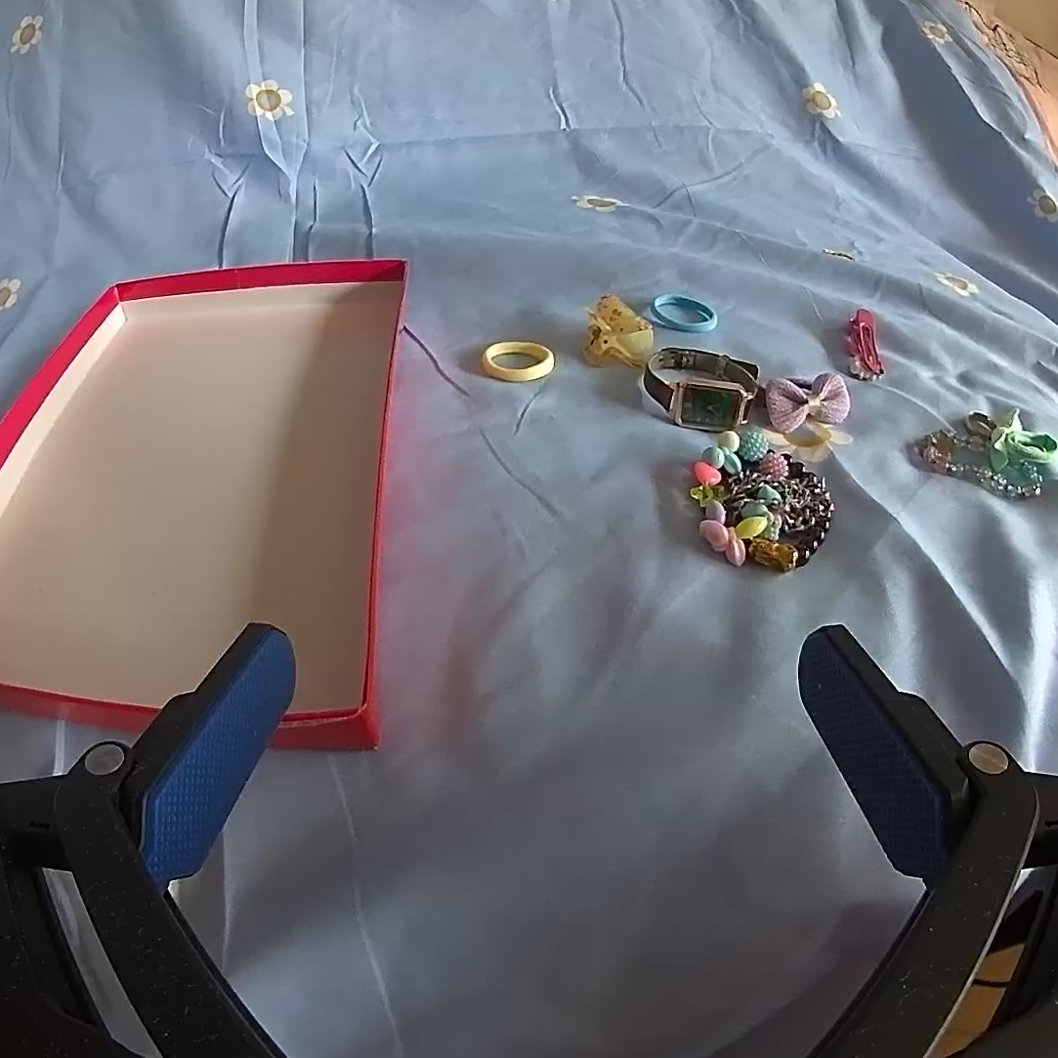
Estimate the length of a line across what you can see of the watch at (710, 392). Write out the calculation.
Actual span ≈ 5.5 cm
Opposite edges: (642, 379), (751, 400)
Span in the image = √((751 − 642)² + (400 − 379)²) = 111 px
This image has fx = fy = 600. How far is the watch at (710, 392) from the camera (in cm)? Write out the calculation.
Distance = focal length × actual span ÷ span in the image = 600 × 5.5 ÷ 111 = 29.7 cm
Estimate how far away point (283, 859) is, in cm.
13.0
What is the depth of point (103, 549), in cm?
20.4
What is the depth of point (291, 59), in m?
0.447
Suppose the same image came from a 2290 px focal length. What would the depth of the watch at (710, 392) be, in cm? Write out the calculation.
Distance = focal length × actual span ÷ span in the image = 2290 × 5.5 ÷ 111 = 113.5 cm
